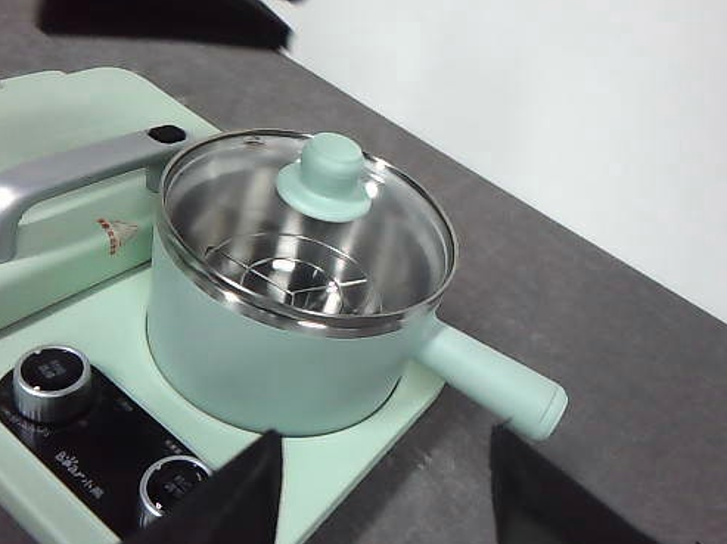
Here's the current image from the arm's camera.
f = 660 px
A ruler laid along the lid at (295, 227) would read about 15.4 cm.
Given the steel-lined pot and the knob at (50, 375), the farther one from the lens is the steel-lined pot.
